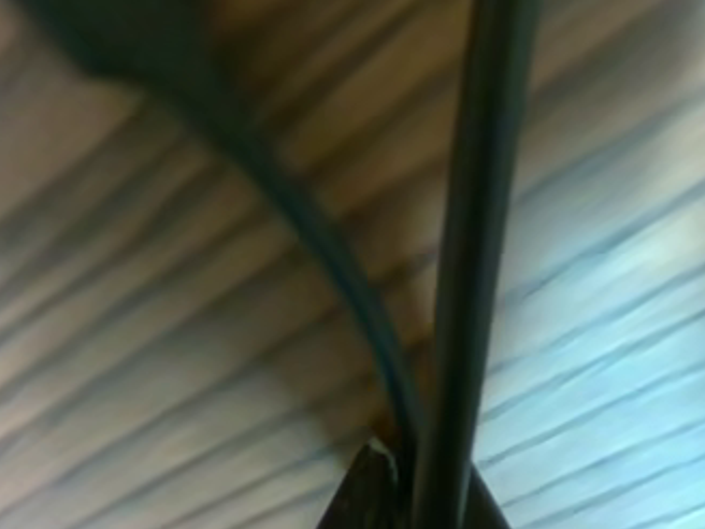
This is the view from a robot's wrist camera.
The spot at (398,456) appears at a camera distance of 9.0 centimeters.
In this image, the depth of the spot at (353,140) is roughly 7.4 centimeters.
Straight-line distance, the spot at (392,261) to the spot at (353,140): 1.6 centimeters.
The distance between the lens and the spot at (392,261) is 8.2 centimeters.
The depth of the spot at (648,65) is 6.7 centimeters.
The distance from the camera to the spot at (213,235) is 8.2 centimeters.
